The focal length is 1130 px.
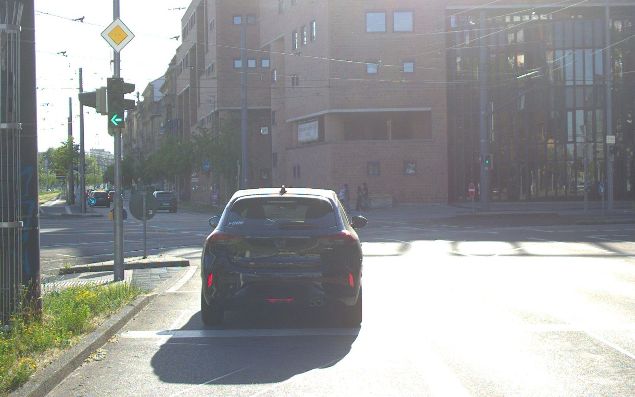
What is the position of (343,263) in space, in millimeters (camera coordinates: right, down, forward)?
(282, 681, 11342)

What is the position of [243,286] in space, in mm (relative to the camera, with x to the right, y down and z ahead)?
(-710, 902, 11257)

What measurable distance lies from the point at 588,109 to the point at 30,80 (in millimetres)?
64202

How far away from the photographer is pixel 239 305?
1134cm

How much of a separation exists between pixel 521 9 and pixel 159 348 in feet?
223

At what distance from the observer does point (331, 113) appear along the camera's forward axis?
256 feet

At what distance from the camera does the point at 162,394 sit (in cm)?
816

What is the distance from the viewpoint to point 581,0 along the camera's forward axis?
73.9 metres

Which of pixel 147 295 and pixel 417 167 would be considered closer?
pixel 147 295

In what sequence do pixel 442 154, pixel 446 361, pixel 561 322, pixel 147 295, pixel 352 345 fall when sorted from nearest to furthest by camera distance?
1. pixel 446 361
2. pixel 352 345
3. pixel 561 322
4. pixel 147 295
5. pixel 442 154

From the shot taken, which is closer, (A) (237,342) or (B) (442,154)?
(A) (237,342)

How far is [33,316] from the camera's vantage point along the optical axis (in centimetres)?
1076

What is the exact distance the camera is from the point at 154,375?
898 centimetres

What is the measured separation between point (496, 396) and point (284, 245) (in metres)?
3.41

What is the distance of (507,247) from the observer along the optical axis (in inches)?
1068

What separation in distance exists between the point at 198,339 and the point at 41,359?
206 centimetres

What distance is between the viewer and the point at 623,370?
369 inches

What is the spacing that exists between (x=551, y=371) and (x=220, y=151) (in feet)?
232

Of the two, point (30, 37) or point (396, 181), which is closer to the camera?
point (30, 37)

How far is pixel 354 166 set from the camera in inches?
2942

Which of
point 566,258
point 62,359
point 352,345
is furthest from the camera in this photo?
point 566,258

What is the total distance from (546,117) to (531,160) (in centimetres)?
289

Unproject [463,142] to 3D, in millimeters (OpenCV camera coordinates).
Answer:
(9793, -3379, 74720)
